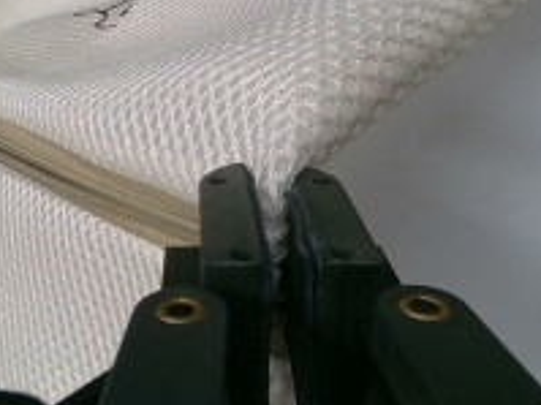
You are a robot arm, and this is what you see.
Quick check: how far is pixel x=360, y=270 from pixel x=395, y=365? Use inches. 0.6
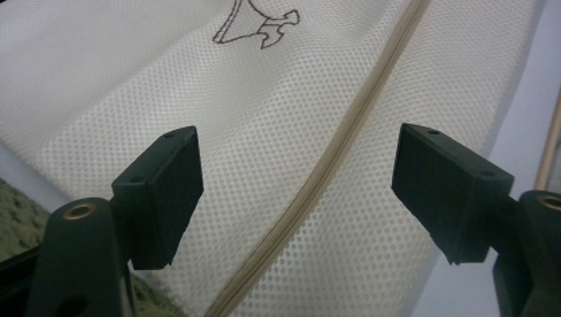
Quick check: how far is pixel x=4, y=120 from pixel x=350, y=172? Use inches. 10.3
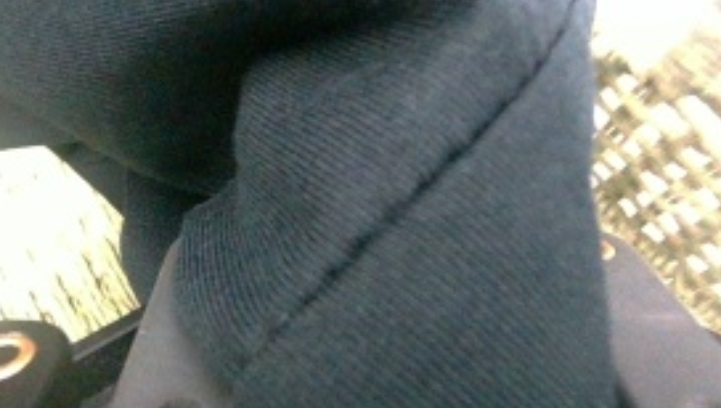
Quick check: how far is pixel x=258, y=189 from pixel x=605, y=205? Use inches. 7.3
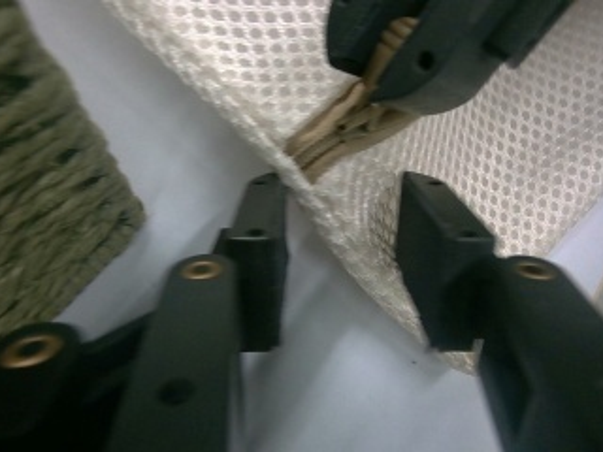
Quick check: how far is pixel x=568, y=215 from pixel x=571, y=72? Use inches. 1.8
